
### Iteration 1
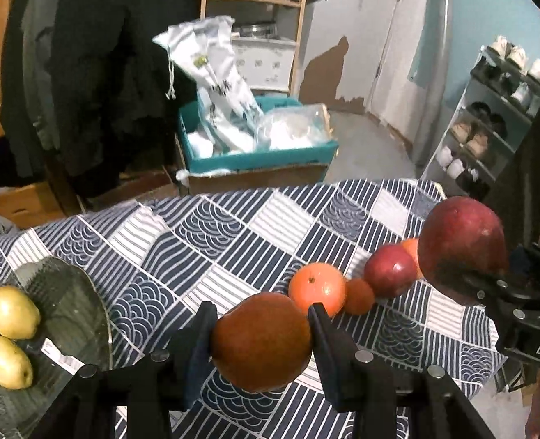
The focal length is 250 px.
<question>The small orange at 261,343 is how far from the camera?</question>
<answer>8.5 centimetres</answer>
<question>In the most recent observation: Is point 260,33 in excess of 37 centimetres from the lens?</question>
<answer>yes</answer>
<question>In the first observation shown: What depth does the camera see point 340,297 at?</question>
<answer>25.1 centimetres</answer>

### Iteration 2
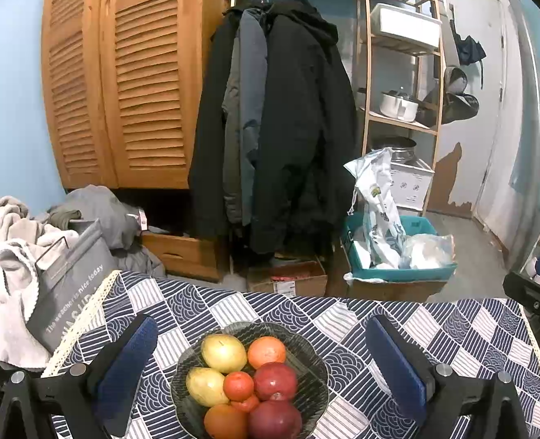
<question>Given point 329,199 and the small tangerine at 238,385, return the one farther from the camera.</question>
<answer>point 329,199</answer>
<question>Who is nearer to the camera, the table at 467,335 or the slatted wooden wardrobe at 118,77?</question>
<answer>the table</answer>
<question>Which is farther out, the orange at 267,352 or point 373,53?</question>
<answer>point 373,53</answer>
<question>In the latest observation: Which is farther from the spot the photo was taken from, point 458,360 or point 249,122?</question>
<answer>point 249,122</answer>
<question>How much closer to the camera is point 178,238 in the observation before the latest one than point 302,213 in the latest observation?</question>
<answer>47.2 centimetres</answer>
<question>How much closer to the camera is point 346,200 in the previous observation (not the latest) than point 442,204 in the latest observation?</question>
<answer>125.0 centimetres</answer>
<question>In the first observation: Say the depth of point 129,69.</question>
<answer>43.8 centimetres</answer>
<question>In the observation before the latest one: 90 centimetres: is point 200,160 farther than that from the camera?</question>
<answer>no</answer>
